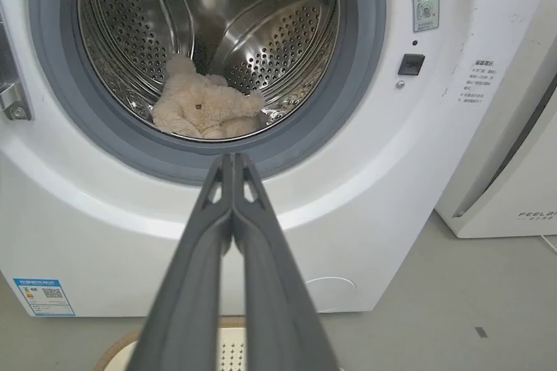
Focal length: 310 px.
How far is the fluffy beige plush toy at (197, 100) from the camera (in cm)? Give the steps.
Actual size ≈ 15.8 cm
Opposite edges: (163, 90), (258, 119)
Size in the image = √((258 − 163)² + (119 − 90)²) = 99 px
Distance from the camera = focal length × actual size ÷ size in the image = 310 × 15.8 ÷ 99 = 49.5 cm
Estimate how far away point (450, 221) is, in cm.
75.7
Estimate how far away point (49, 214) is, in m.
0.38
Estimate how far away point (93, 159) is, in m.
0.36
